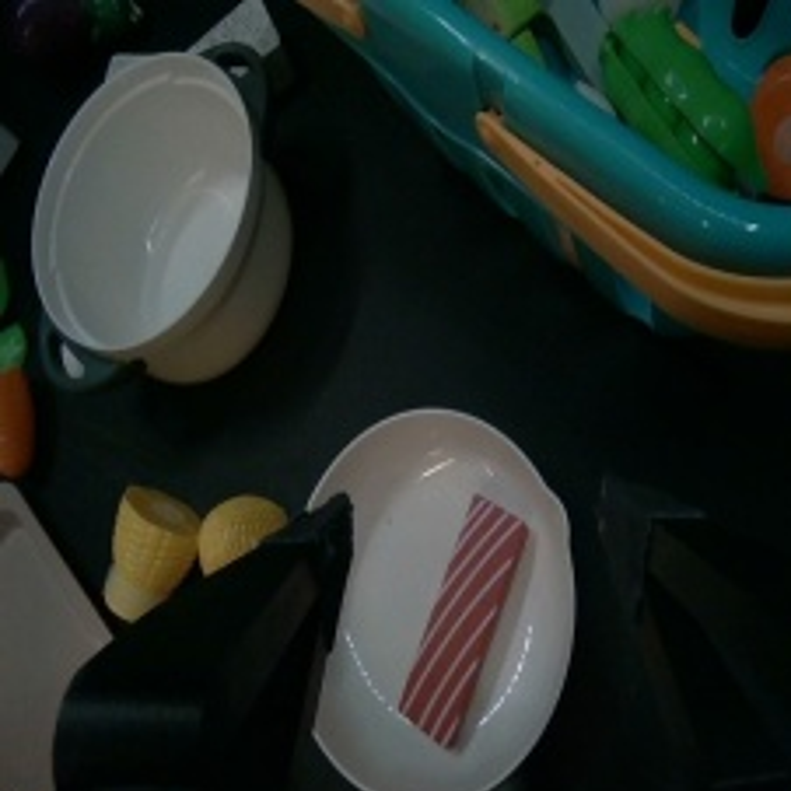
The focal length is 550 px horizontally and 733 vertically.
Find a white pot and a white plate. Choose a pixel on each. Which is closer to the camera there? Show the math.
White pot: at (162, 236), depth ≈ 31.3 cm
White plate: at (411, 477), depth ≈ 24.9 cm
Comparison: 24.9 < 31.3
Answer: white plate
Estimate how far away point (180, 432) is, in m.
0.296
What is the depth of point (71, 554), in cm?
29.9
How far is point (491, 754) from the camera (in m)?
0.216
